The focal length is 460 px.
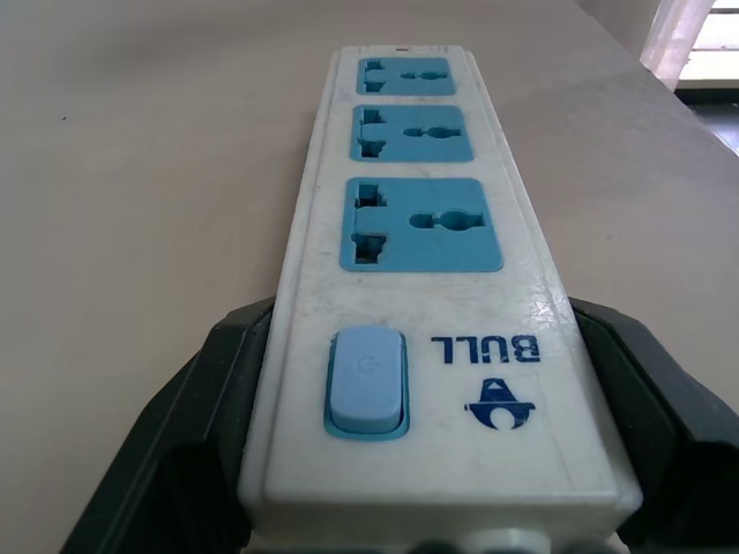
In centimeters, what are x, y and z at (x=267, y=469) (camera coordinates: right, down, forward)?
(-1.4, 2.7, 6.4)

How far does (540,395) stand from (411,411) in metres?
0.020

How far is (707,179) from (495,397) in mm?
143

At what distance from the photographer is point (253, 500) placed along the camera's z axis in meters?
0.062

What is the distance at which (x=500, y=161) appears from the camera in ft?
0.393

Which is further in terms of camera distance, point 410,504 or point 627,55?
point 627,55

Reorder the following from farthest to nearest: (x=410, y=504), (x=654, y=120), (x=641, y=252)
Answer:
(x=654, y=120)
(x=641, y=252)
(x=410, y=504)

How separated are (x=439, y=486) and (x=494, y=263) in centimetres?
4.5

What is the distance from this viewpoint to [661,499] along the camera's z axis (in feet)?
0.198

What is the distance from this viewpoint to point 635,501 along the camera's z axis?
2.41 inches

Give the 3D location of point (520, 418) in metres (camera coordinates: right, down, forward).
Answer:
(0.023, 0.021, 0.068)

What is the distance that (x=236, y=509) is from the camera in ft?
0.207

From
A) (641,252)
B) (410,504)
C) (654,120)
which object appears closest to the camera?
(410,504)

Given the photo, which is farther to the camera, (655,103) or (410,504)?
(655,103)

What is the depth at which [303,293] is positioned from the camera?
3.37 inches

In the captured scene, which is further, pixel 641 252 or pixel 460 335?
pixel 641 252

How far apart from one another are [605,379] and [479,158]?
6.8 cm

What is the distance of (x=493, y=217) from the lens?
0.102 meters

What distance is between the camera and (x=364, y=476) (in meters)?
0.063

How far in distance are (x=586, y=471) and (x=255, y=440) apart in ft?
0.155

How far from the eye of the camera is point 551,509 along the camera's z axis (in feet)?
0.202

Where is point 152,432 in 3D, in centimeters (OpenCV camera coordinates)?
(-2.8, 2.0, 5.9)
